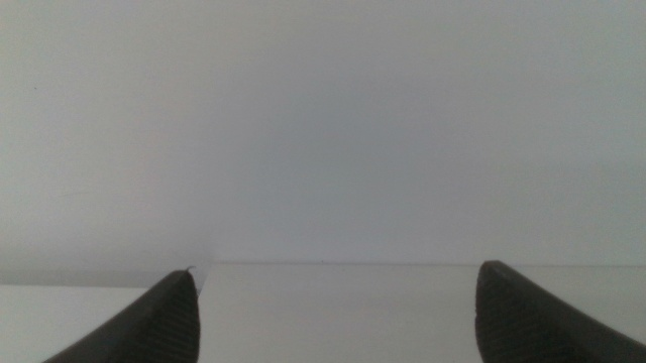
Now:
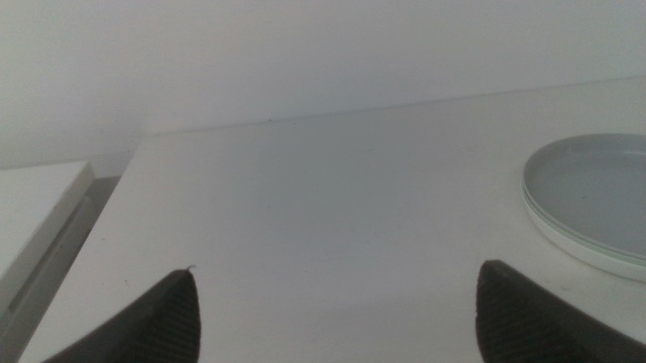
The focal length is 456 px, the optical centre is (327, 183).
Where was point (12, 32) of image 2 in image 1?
[121, 176]
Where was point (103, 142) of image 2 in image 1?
[179, 263]
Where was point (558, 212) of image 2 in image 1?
out of view
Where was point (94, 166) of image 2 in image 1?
hidden
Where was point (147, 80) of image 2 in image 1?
[226, 222]
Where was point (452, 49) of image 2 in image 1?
[495, 228]
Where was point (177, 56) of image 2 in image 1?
[253, 208]
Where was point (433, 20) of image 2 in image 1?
[480, 204]
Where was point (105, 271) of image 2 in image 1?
out of view
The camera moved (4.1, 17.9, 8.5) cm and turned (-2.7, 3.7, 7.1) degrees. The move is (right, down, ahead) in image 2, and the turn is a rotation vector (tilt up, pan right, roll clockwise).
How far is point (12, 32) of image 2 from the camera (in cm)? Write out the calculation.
Match in image 1: (121, 176)
Lens distortion: small
Without the rotation = (121, 176) rotated by (2.7, -3.7, -7.1) degrees = (84, 182)
Parallax in y = 182 − 32 = 150 px
Pixels from centre = 182 − 183 = -1 px
Depth = (focal length × move down − pixels from centre × move ahead) / parallax = (456 × 17.9 − (-1) × 8.5) / 150 = (8162.4 − (-8.5)) / 150 = 8170.9 / 150 = 54.5 cm
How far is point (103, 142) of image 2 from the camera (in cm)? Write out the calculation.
Match in image 1: (179, 263)
Lens distortion: small
Without the rotation = (179, 263) rotated by (2.7, -3.7, -7.1) degrees = (157, 262)
Parallax in y = 262 − 142 = 120 px
Pixels from centre = 262 − 183 = 79 px
Depth = (focal length × move down − pixels from centre × move ahead) / parallax = (456 × 17.9 − 79 × 8.5) / 120 = (8162.4 − 671.5) / 120 = 7490.9 / 120 = 62.4 cm
